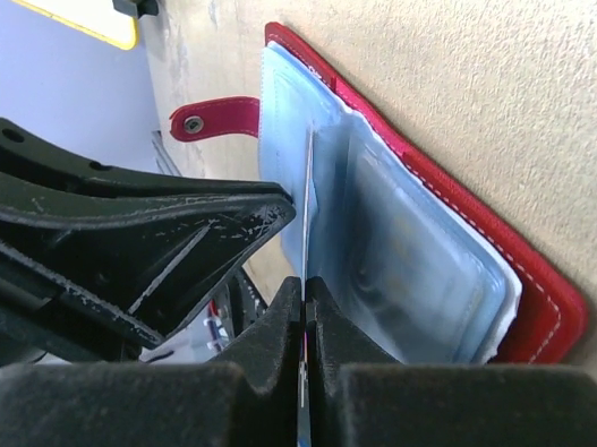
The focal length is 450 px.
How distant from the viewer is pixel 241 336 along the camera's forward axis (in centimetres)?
9.5

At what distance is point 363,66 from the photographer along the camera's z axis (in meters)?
0.138

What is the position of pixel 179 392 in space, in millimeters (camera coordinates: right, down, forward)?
(-9, 13, 33)

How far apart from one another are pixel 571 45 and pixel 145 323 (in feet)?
0.561

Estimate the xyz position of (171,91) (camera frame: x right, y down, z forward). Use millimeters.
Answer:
(-131, -137, 466)

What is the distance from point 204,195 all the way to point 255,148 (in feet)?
0.259

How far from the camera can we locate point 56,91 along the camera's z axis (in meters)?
0.580

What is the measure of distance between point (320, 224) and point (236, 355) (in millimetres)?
82

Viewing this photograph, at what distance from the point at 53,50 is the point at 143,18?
0.124 meters

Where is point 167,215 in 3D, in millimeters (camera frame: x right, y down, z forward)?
(-50, -3, 170)

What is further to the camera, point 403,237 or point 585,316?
point 403,237

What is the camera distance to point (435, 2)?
10.4 centimetres

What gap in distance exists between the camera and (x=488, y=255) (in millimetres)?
93

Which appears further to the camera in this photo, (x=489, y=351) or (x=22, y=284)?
(x=22, y=284)

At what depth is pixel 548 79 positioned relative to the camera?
82 millimetres

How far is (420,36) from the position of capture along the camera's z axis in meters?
0.111

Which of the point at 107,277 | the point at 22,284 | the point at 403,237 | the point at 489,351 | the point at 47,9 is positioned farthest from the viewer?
the point at 47,9

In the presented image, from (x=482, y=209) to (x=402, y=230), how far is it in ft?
0.083

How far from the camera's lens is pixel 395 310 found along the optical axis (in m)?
0.131

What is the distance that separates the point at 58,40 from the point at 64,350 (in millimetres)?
518

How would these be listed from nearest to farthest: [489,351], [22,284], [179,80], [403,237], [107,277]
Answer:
[489,351], [403,237], [22,284], [107,277], [179,80]

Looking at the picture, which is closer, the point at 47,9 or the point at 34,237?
the point at 34,237

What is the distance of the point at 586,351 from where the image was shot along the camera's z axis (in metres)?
0.086
